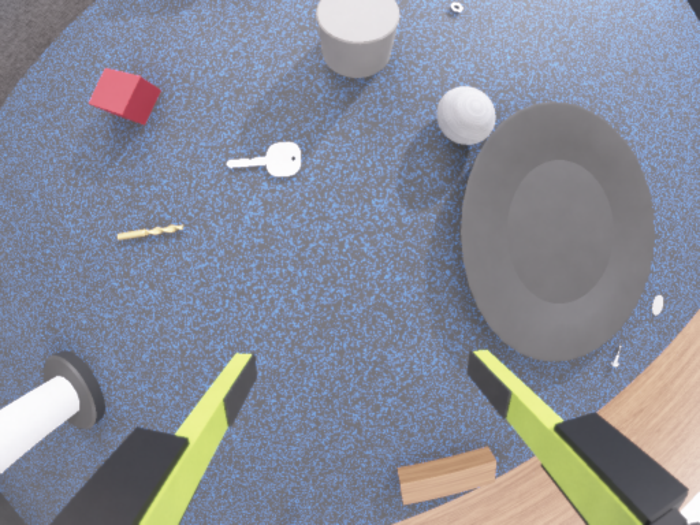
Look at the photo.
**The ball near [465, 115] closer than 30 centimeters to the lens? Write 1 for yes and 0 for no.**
1

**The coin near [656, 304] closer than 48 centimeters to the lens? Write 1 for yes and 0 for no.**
1

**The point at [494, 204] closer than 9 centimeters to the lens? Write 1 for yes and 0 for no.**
0

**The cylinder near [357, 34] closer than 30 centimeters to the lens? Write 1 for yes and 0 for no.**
1

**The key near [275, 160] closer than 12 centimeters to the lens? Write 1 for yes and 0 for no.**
0

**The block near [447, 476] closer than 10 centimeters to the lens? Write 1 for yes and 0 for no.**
0

